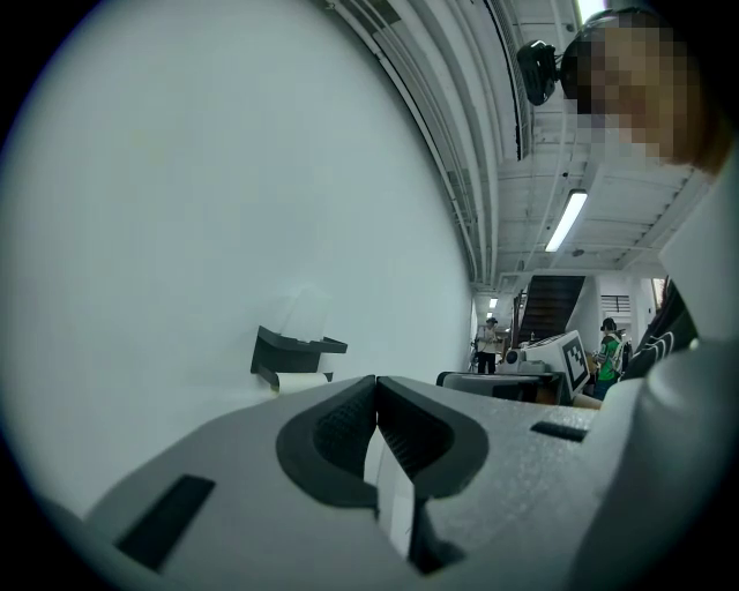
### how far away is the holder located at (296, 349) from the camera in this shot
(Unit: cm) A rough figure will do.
About 27 centimeters

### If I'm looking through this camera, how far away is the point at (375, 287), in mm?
About 618 millimeters

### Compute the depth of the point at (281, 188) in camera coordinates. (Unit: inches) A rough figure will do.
About 13 inches

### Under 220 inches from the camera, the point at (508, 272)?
Yes

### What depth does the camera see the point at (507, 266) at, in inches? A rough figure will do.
About 121 inches

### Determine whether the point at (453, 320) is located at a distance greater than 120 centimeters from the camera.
Yes

